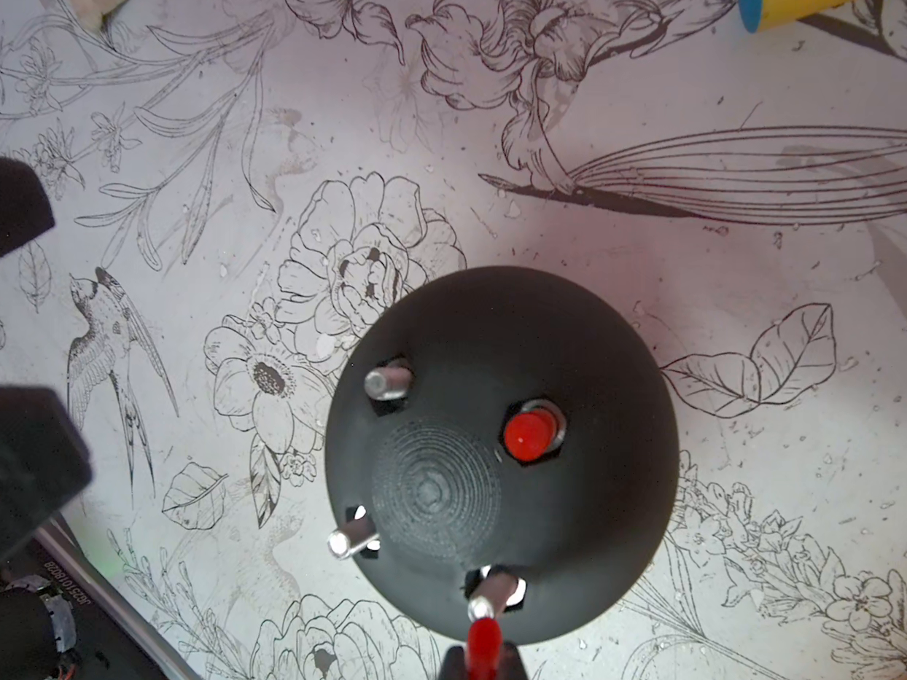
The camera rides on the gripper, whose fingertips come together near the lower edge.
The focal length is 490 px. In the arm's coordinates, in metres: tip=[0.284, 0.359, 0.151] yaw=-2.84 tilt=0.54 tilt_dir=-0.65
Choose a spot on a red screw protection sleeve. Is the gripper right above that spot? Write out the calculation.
Red screw protection sleeve: pixel (482, 668)
Going straight down, the gripper lands at: (521, 608)
Error right in the picture ~ 0.003 m
Error up in the picture ~ 0.005 m (measured parallel to the ground, though from here the point appears below the landing spot)
Picture right, in the arm's axes = (cos(yaw), sin(yaw)) = (cos(-2.84), sin(-2.84)) = (-0.955, -0.297)
Picture up, in the arm's axes = (-sin(yaw), cos(yaw)) = (0.297, -0.955)
Move = error right * picture right + error up * picture up = 0.003 * (-0.955, -0.297) + 0.005 * (0.297, -0.955) = (-0.001, -0.006) m
New position = tip + move = (0.284, 0.359) + (-0.001, -0.006) = (0.283, 0.353) m
Distance to move = sqrt((-0.001)**2 + (-0.006)**2) = 0.006 m
Lined up (within 0.02 m)? 0.006 < 0.02, so yes
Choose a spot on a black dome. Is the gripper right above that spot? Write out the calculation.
Black dome: pixel (500, 452)
Going straight down, the gripper lands at: (521, 608)
Error right in the picture ~ -0.003 m
Error up in the picture ~ 0.038 m
Picture right, in the arm's axes = (cos(yaw), sin(yaw)) = (cos(-2.84), sin(-2.84)) = (-0.955, -0.297)
Picture up, in the arm's axes = (-sin(yaw), cos(yaw)) = (0.297, -0.955)
Move = error right * picture right + error up * picture up = -0.003 * (-0.955, -0.297) + 0.038 * (0.297, -0.955) = (0.014, -0.035) m
New position = tip + move = (0.284, 0.359) + (0.014, -0.035) = (0.298, 0.324) m
Distance to move = sqrt(0.014**2 + (-0.035)**2) = 0.038 m
Lined up (within 0.02 m)? 0.038 >= 0.02, so no
